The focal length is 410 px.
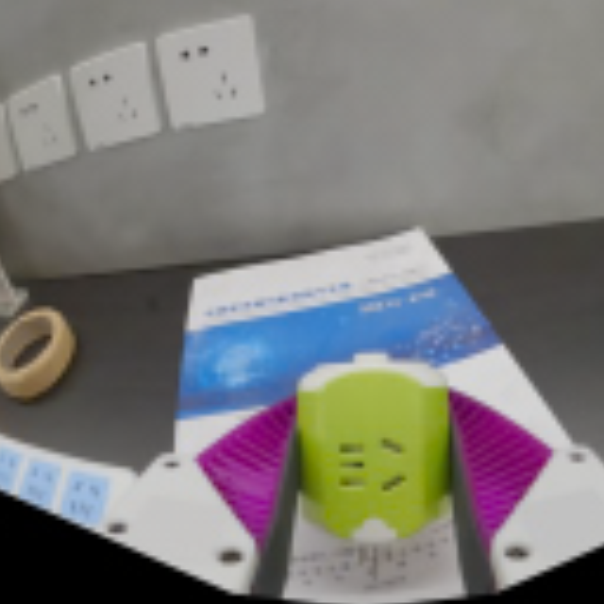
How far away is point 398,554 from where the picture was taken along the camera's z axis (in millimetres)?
161

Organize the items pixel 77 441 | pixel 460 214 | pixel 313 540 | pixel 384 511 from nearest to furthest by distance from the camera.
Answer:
pixel 384 511
pixel 313 540
pixel 77 441
pixel 460 214

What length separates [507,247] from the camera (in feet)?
1.175

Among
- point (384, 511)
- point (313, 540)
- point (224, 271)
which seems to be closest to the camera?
point (384, 511)

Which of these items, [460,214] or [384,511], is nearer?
[384,511]

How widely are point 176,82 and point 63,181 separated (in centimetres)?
17.7

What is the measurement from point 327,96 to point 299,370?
22.1 centimetres

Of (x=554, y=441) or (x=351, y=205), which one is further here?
(x=351, y=205)

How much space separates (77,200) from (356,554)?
413mm

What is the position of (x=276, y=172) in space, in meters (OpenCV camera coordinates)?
(-0.025, -0.116, 0.361)

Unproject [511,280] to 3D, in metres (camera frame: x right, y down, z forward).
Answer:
(0.178, -0.014, 0.321)

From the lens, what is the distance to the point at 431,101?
309 mm

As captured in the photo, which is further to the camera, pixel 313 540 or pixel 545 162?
pixel 545 162

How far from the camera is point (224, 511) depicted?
0.292 ft

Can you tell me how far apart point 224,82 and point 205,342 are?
21.1 cm

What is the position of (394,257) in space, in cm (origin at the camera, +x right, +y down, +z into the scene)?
(7.7, -3.7, 34.2)

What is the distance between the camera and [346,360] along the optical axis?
264mm

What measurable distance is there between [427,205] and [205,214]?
21.6 cm

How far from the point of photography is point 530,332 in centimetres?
27.4

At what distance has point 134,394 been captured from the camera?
0.300 meters

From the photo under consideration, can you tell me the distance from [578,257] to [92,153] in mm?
486

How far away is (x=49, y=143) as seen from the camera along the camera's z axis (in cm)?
34.9

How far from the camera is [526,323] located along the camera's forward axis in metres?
0.282
